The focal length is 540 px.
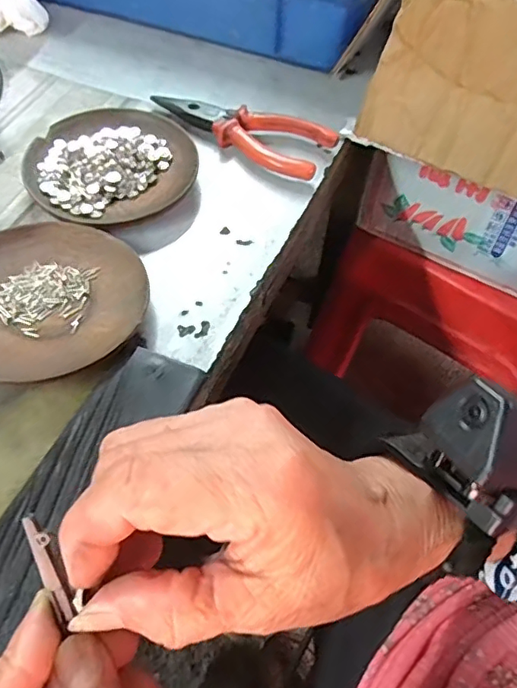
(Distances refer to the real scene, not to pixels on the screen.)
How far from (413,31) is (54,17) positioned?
0.33 meters

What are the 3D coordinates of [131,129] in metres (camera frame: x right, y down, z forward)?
(-0.092, -0.156, 0.395)

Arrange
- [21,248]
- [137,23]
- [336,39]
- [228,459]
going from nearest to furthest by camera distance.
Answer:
[228,459] → [21,248] → [336,39] → [137,23]

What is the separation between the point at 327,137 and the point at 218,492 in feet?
1.07

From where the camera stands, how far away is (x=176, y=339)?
1.030ft

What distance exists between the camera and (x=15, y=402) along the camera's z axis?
286 mm

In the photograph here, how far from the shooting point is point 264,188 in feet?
1.29

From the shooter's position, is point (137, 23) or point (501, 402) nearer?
point (501, 402)

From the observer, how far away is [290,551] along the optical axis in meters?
0.15

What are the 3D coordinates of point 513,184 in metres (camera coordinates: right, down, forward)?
(0.173, -0.108, 0.369)

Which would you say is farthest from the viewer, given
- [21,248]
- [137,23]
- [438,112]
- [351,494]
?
[137,23]

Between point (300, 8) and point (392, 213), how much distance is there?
0.19m

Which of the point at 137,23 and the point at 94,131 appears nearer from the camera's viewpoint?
the point at 94,131

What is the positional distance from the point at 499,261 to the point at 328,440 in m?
0.22

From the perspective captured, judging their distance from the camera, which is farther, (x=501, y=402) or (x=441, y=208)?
(x=441, y=208)

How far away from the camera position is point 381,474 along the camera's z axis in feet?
0.68

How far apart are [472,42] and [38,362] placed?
0.33 m

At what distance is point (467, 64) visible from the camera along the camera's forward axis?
0.36 metres

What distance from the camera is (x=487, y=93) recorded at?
0.36 metres

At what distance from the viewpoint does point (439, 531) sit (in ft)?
0.65

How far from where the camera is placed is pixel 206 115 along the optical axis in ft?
1.34

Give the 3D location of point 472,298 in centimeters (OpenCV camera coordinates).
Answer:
(20.7, -4.5, 52.7)

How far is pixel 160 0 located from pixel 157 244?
0.853ft
